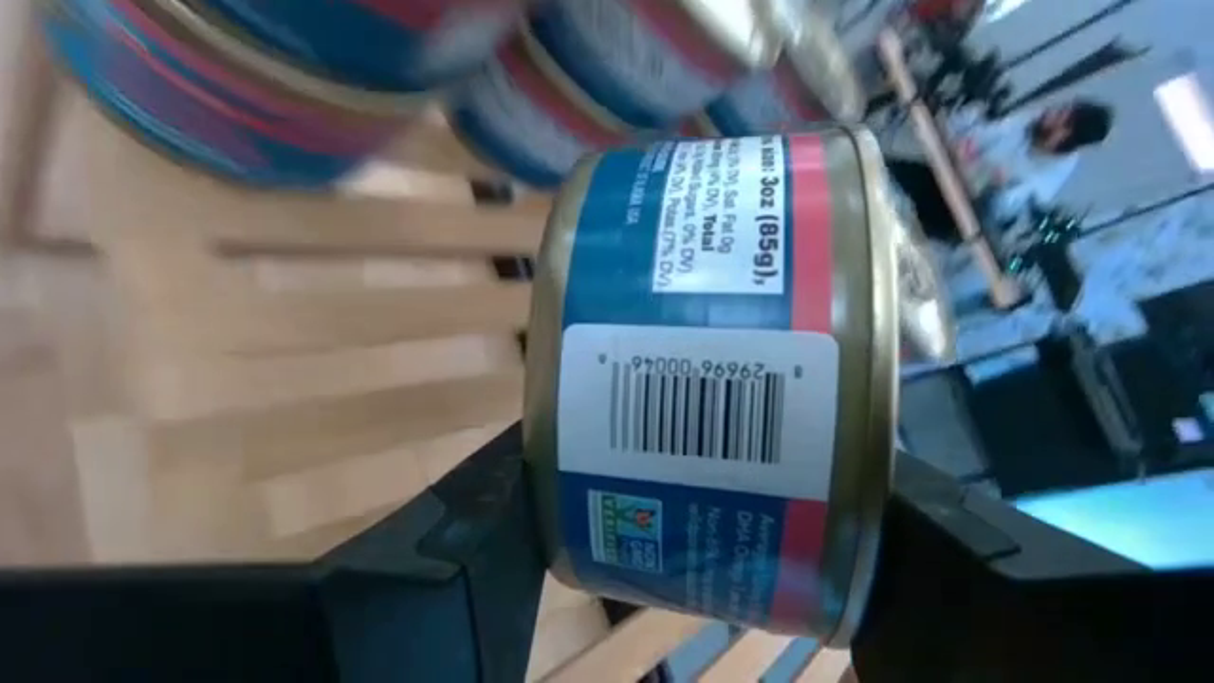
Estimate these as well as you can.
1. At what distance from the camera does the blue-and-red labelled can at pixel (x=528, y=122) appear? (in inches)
7.2 in.
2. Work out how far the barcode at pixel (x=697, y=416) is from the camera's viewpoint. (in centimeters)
7.4 cm.
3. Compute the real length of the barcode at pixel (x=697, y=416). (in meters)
0.021 m.
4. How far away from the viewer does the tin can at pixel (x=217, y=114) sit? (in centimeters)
11.8 cm.
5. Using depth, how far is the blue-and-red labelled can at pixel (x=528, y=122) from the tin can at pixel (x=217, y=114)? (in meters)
0.086 m.
